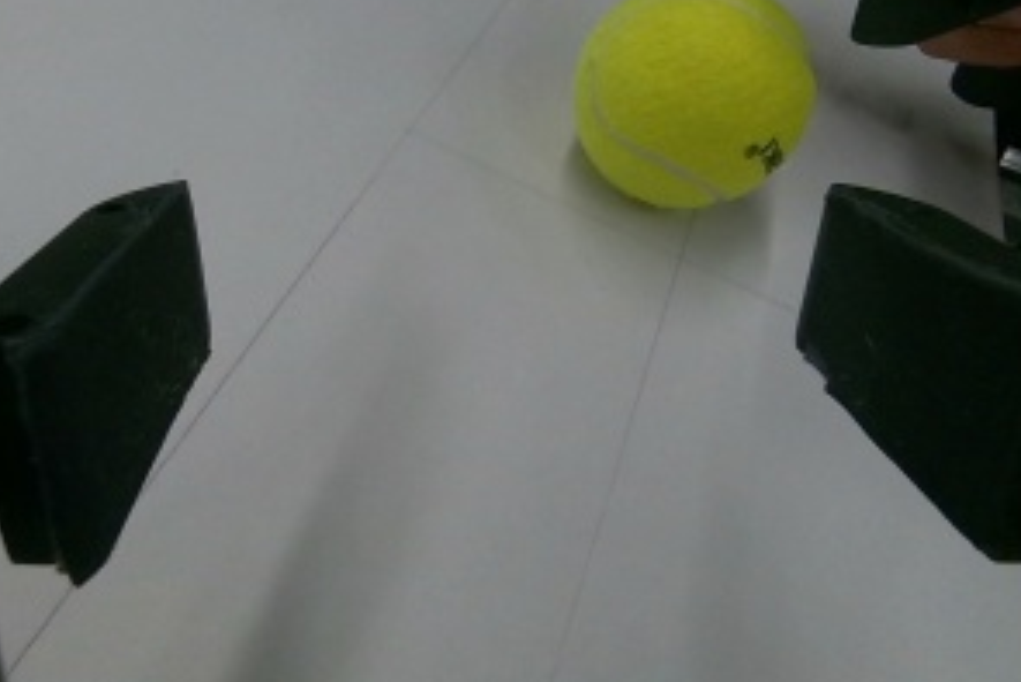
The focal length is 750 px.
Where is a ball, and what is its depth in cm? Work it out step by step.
Position in the image: (697, 88)
Edge pixels: (576, 91), (815, 91)
Apparent size = 815 - 576 = 239 px
True size ≈ 6.4 cm
Depth = focal length × true size / apparent size = 750 × 6.4 / 239 = 20.1 cm
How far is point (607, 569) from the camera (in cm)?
16.7
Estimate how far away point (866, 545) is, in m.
0.18
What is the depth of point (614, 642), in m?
0.16
